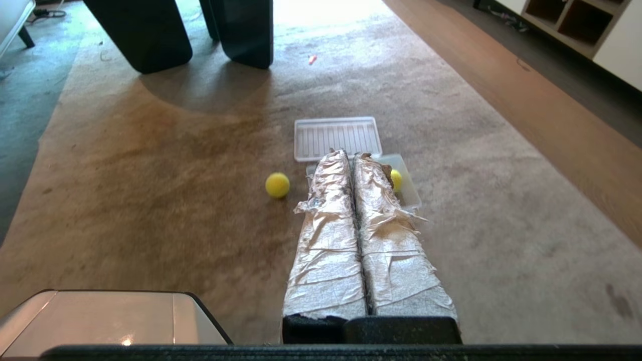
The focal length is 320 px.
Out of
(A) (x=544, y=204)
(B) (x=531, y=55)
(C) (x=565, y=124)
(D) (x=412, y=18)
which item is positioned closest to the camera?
(A) (x=544, y=204)

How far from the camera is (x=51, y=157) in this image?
1035 mm

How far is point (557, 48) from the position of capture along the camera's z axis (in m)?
1.385

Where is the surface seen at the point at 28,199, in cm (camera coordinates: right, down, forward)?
(-84.8, 5.1, 92.7)

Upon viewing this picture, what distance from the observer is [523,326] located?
680mm

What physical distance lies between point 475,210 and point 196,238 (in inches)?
29.16

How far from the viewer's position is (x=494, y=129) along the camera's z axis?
1064 millimetres

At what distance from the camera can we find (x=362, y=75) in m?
1.280

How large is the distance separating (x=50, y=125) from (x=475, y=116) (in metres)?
1.494

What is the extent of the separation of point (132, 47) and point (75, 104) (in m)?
0.301

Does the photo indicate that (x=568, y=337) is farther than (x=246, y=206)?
No

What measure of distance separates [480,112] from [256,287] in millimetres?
938

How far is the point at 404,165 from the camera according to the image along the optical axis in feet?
2.888

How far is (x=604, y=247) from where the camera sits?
0.792 m

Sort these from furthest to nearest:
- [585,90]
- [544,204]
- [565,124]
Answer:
1. [585,90]
2. [565,124]
3. [544,204]

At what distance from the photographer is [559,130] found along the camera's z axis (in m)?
1.058

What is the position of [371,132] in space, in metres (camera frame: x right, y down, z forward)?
(0.163, -0.165, 1.060)

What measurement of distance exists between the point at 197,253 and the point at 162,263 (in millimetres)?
85

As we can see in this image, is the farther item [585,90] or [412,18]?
[412,18]

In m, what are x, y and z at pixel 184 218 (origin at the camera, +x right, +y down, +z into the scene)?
(-0.372, 0.099, 0.871)

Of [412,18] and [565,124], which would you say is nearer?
[565,124]

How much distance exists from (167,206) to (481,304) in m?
0.832

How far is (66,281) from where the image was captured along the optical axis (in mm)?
767
